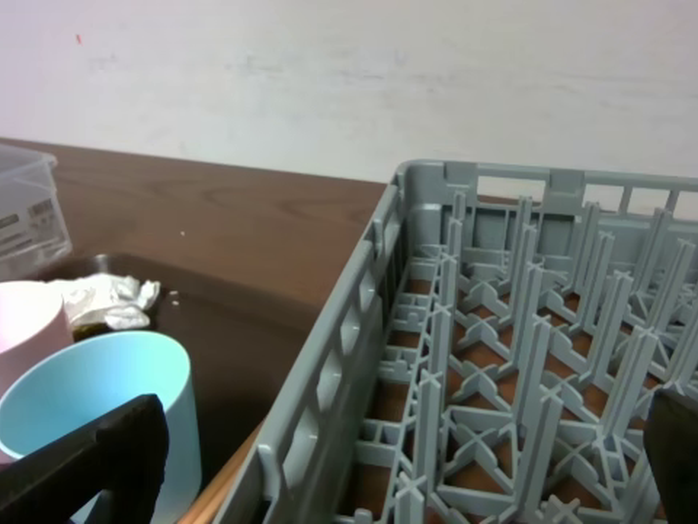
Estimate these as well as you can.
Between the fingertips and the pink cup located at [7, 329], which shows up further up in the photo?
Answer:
the pink cup located at [7, 329]
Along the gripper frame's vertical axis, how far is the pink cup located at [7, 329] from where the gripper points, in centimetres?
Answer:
down 8.3 cm
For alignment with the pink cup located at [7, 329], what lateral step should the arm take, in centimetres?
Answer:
left 23.9 cm
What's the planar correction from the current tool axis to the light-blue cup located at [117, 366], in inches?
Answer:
left 5.9 in / down 3.1 in
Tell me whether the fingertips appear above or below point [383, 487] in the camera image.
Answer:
above
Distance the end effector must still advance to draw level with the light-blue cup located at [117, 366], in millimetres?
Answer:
124 mm
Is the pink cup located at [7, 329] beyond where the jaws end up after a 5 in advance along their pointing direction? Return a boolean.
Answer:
true
